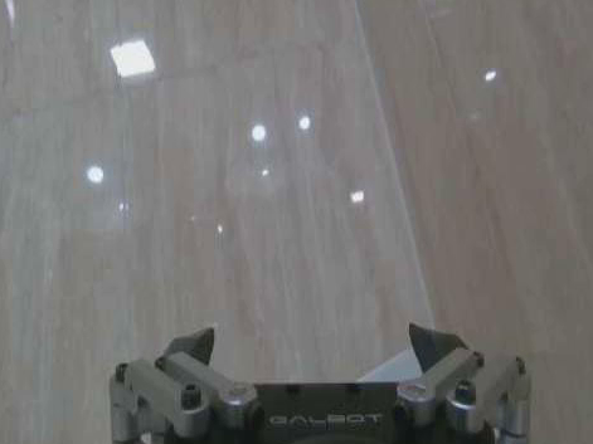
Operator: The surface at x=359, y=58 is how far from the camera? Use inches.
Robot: Depth: 30.4 inches.
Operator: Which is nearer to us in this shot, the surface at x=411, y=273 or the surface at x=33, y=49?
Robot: The surface at x=411, y=273, it seems.
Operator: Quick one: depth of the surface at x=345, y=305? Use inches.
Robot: Roughly 24.7 inches from the viewpoint.
